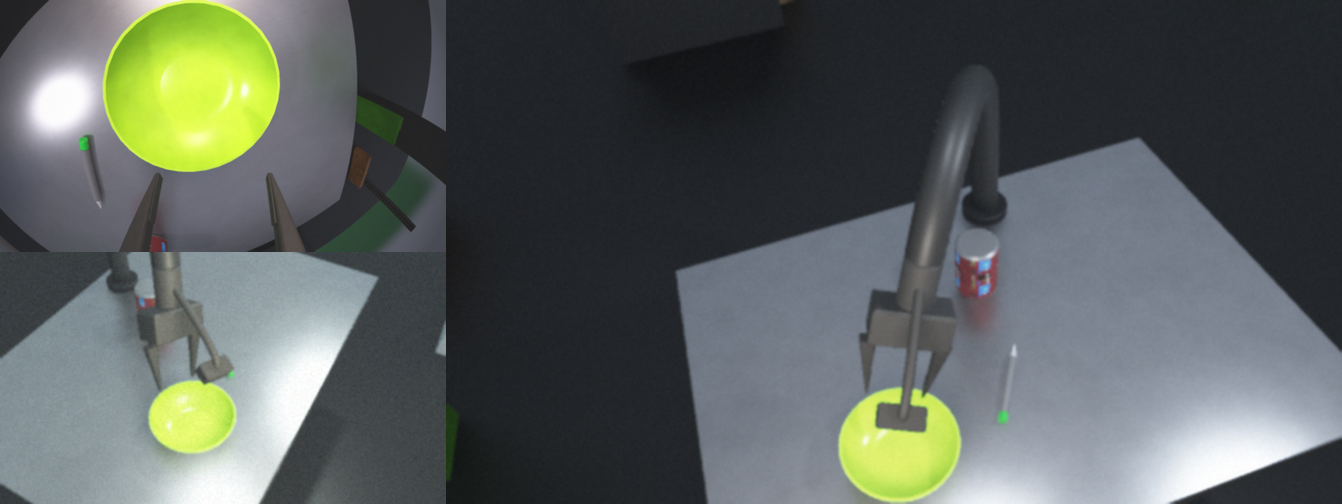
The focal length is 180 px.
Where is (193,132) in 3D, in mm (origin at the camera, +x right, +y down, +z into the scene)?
(-36, 7, 213)

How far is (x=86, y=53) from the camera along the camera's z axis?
0.478 ft

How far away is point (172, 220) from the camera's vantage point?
29.2 centimetres

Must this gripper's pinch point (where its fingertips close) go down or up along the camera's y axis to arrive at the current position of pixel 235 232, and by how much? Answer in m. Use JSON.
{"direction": "down", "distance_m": 0.218}

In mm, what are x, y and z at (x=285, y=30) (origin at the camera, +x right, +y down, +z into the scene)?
(81, -123, 193)

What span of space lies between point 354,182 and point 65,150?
2.297 m

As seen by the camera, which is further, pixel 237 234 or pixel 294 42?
pixel 237 234

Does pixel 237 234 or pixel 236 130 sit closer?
pixel 236 130

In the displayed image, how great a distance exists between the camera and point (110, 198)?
23.8 centimetres

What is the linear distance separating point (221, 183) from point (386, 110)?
1.246m

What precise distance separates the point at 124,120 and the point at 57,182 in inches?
8.53

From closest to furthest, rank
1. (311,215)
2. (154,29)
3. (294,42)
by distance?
1. (154,29)
2. (294,42)
3. (311,215)

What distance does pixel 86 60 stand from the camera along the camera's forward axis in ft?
0.490

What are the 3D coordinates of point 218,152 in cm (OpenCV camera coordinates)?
(-0.5, 3.2, 20.8)

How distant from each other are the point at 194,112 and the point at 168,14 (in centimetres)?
11.6

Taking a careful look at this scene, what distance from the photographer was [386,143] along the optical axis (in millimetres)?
1726

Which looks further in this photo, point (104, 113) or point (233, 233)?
point (233, 233)

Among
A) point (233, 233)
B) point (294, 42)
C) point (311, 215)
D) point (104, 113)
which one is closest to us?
point (104, 113)

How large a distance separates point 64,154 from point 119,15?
0.687ft

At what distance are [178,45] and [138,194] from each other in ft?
0.751

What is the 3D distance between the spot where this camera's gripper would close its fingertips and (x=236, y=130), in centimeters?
9.8

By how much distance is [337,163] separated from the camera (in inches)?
13.92

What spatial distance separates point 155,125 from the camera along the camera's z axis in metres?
0.194

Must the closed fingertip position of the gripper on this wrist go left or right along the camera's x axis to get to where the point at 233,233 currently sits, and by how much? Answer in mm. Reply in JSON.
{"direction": "right", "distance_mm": 32}

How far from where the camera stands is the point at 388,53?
1.047 metres

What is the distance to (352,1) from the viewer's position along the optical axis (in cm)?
77.0

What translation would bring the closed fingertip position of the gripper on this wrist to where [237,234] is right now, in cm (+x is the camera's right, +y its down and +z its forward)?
(4.3, 23.0, 25.1)
